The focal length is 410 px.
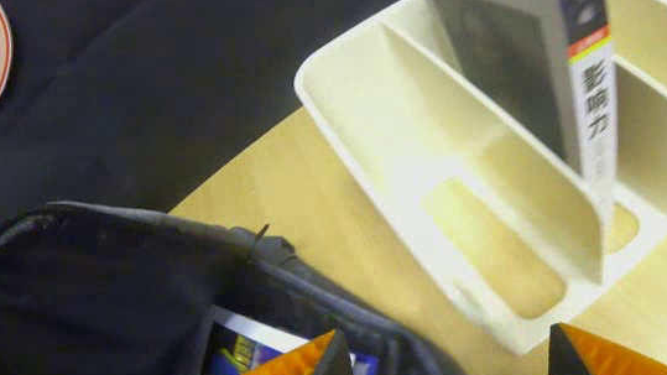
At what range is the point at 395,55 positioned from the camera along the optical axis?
11.62 inches

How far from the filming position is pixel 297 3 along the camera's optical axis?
507mm

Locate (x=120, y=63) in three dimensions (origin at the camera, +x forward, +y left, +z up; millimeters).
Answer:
(480, 318, 188)

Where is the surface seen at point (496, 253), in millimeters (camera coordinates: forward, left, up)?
(308, -135, -64)

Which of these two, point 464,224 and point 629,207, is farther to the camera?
point 464,224

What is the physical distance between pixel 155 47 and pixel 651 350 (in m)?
0.669

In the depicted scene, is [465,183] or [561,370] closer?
[561,370]

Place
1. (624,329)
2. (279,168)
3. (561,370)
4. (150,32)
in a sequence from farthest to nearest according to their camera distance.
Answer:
(279,168) > (150,32) > (624,329) > (561,370)

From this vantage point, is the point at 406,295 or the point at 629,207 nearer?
the point at 629,207

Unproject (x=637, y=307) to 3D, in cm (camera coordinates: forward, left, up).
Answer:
(22.4, -22.6, -11.1)

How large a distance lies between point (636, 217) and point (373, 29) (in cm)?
27.7

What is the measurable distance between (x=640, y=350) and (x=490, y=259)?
15.6 centimetres

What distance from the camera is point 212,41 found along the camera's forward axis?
1.666ft

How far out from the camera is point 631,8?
0.680 ft

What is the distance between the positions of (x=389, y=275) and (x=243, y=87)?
0.401 meters

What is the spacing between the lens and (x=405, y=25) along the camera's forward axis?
0.282m

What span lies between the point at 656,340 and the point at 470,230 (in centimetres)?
19.5

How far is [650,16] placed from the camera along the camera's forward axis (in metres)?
0.195

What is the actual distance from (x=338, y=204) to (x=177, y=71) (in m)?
0.329

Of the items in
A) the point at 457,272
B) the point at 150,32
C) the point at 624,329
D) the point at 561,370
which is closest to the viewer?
the point at 561,370

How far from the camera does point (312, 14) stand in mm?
527

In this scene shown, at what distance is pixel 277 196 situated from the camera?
1.787 feet

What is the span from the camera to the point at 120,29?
1.432ft
